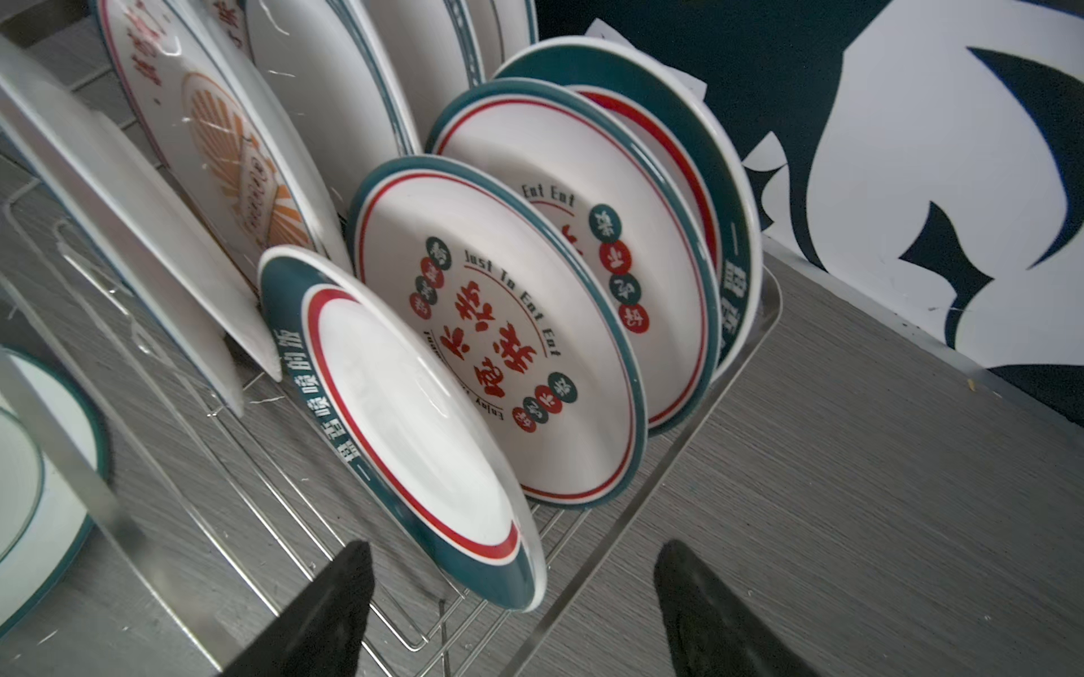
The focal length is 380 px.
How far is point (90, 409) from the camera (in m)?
0.264
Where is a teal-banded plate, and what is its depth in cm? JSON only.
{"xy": [457, 252], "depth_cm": 18.4}
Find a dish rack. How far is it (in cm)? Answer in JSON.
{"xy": [431, 633], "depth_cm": 25.8}
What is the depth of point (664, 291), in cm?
17.0
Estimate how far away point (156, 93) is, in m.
0.202
